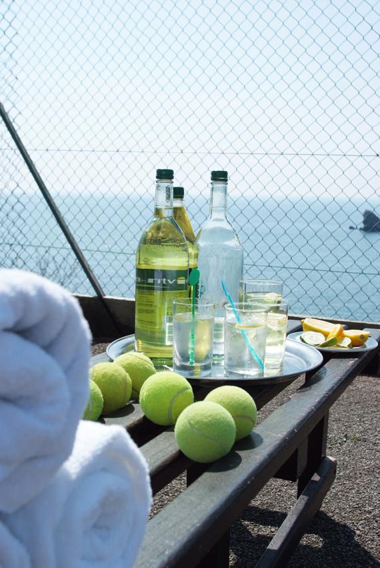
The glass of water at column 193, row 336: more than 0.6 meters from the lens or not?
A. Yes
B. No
A
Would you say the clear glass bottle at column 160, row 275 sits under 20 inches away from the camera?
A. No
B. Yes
A
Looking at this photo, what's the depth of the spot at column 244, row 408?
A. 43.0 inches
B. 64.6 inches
A
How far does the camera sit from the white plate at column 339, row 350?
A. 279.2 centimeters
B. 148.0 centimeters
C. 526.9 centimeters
B
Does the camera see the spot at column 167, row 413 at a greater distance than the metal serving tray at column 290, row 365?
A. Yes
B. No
B
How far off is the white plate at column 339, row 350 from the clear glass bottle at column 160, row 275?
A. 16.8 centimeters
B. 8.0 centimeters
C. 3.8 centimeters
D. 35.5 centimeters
D
